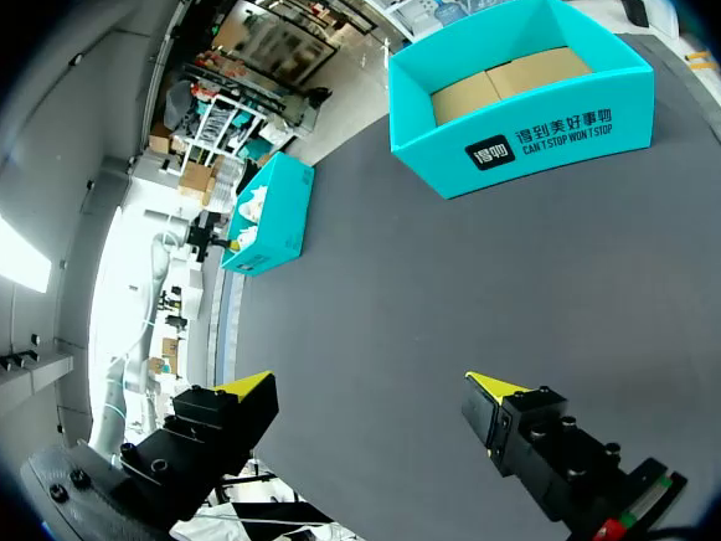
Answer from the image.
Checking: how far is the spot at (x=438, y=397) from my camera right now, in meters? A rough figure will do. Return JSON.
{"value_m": 0.33}
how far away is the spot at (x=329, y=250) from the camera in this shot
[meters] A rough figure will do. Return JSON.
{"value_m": 0.60}
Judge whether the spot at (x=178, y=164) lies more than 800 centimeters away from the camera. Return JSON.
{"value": false}
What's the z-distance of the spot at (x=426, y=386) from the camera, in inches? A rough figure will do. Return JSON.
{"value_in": 14}
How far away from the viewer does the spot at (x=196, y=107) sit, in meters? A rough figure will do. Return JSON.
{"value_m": 2.48}
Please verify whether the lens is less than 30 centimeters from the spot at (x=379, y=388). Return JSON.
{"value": false}
